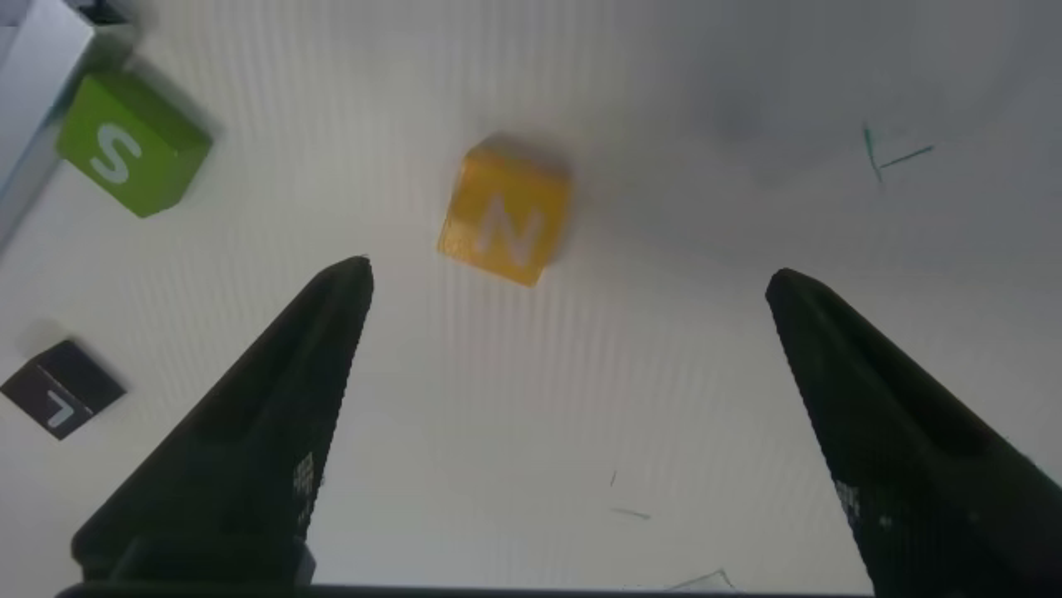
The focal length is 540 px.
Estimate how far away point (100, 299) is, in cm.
19.8
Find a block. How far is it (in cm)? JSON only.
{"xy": [130, 142], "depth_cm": 14.9}
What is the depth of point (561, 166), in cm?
15.0
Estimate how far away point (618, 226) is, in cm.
15.6
